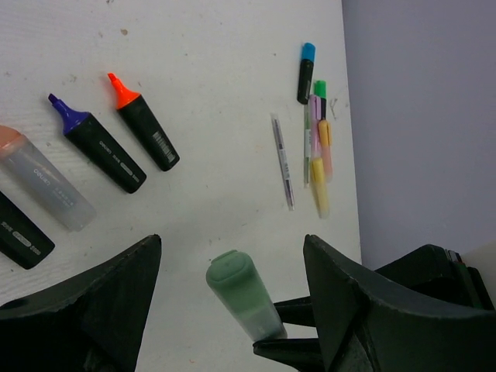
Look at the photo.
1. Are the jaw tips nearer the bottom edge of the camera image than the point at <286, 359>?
no
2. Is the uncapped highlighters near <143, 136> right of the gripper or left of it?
left
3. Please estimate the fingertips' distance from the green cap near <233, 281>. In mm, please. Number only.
21
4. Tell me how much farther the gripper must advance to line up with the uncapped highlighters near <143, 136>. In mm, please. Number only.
142
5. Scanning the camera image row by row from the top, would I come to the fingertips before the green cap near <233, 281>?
yes
